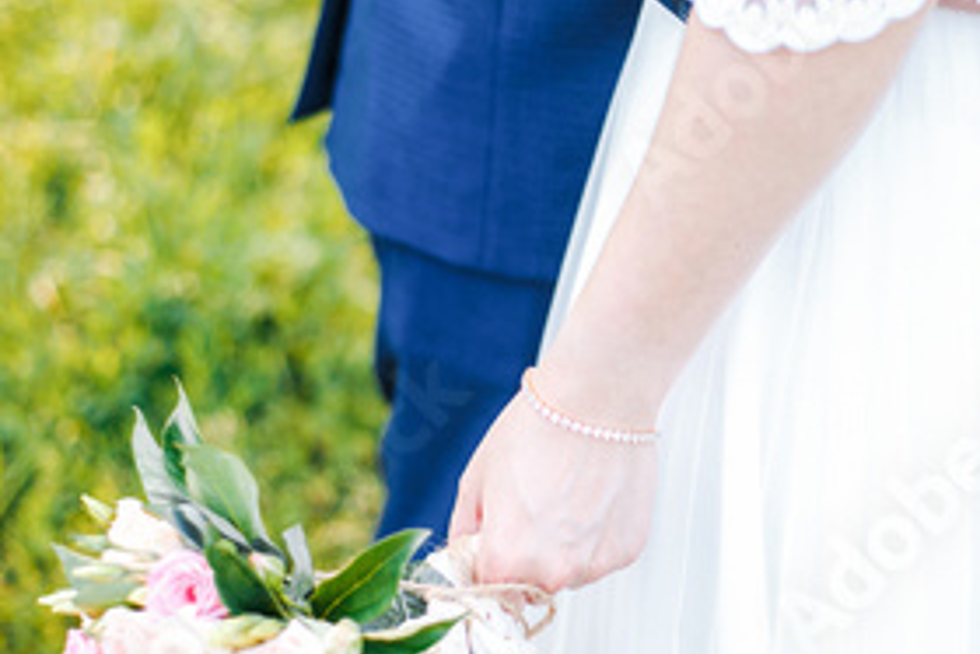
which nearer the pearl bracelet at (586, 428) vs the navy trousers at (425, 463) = the pearl bracelet
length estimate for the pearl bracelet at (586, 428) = 6.1 cm
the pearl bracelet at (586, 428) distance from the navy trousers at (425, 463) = 38.0 cm
